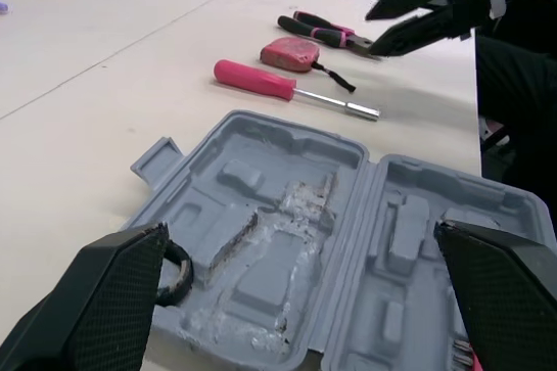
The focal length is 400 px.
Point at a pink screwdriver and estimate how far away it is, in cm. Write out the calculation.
Pixel: (230, 73)
Opposite edges: (214, 69), (379, 114)
Apparent size = √((379 - 214)² + (114 - 69)²) = 171 px
Actual size ≈ 17.3 cm
Distance from the camera = focal length · actual size / apparent size = 400 · 17.3 / 171 = 40.5 cm
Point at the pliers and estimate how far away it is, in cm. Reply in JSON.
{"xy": [308, 26], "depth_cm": 53.5}
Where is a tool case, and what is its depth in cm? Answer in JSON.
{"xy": [308, 238], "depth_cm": 25.5}
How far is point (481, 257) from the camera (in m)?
0.081
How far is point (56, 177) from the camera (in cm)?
28.9
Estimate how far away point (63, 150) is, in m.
0.312
